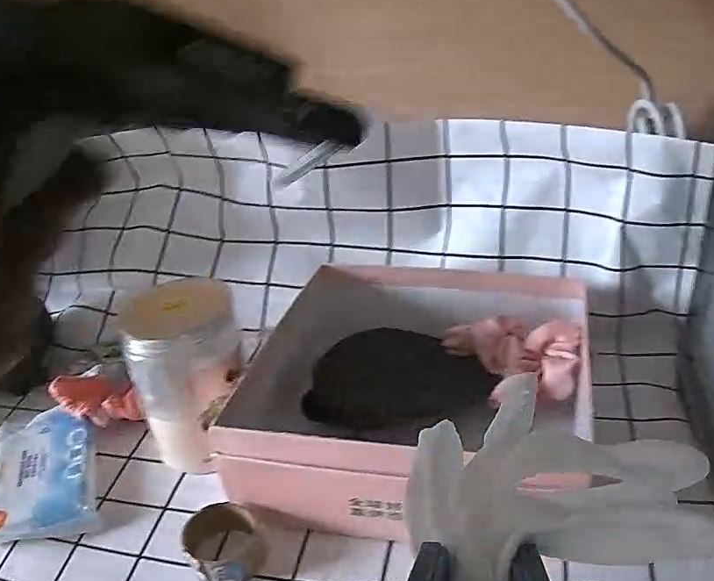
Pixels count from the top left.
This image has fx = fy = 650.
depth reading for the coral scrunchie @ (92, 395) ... 17 inches
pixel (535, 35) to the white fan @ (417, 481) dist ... no white fan in view
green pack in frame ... false
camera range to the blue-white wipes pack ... 15 inches
